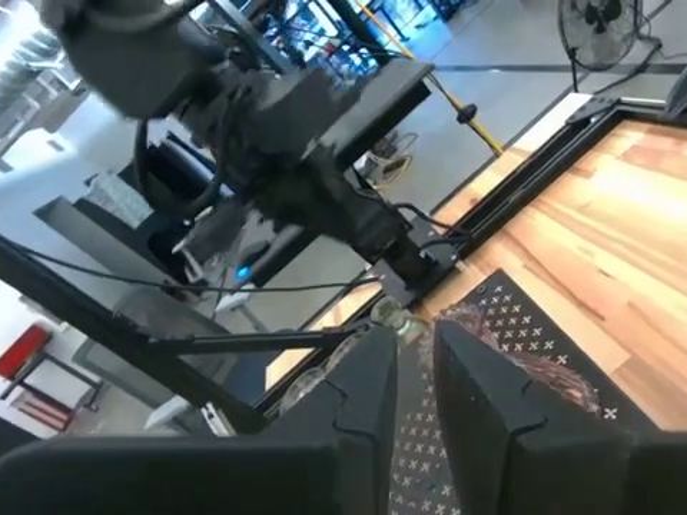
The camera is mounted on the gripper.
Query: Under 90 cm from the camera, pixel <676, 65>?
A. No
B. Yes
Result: A
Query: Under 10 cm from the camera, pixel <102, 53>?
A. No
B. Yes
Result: A
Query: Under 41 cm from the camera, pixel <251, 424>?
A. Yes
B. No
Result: B
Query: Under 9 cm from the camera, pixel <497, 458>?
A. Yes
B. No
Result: A
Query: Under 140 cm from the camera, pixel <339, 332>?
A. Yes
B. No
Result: A
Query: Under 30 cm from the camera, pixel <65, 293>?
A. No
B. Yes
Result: A
